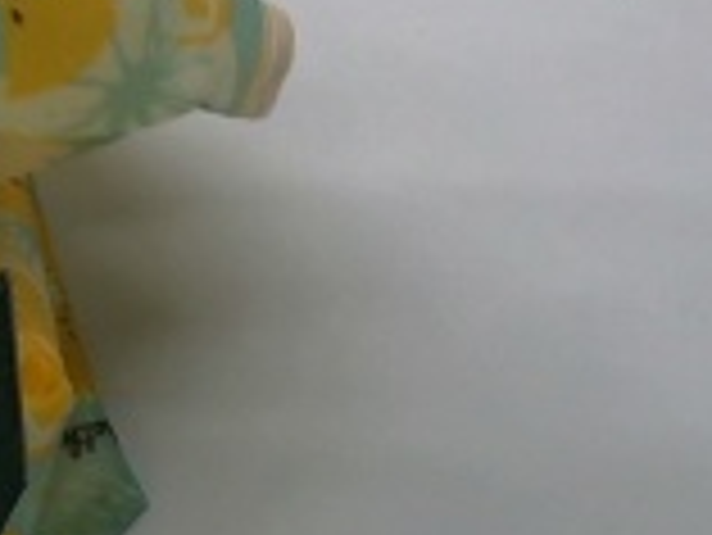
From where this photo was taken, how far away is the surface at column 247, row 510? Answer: 16.7 centimeters
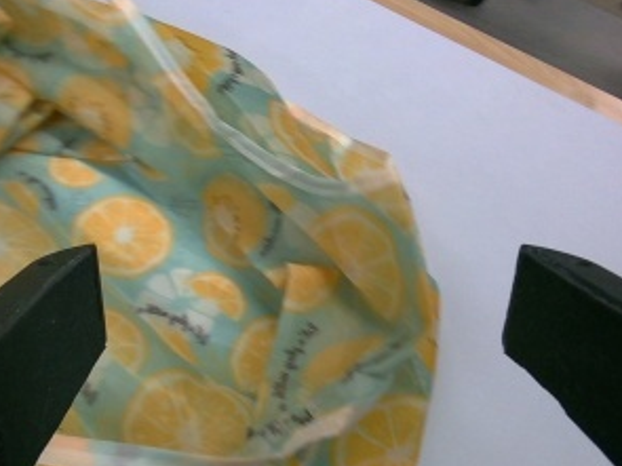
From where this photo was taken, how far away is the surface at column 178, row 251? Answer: 24.2 centimeters
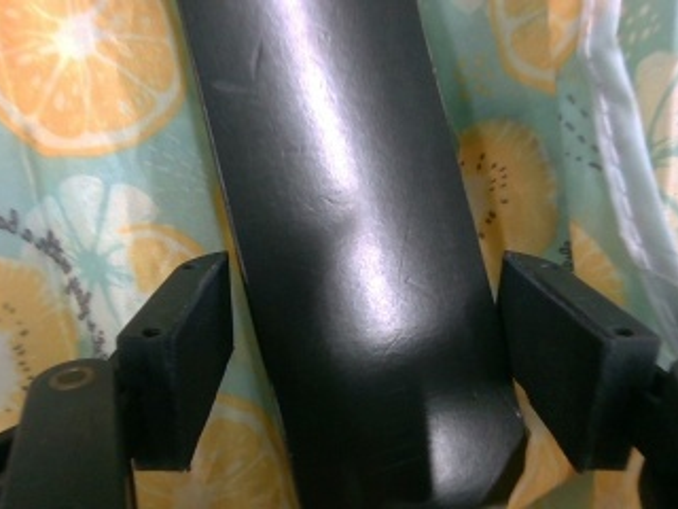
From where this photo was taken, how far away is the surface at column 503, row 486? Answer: 8.8 centimeters
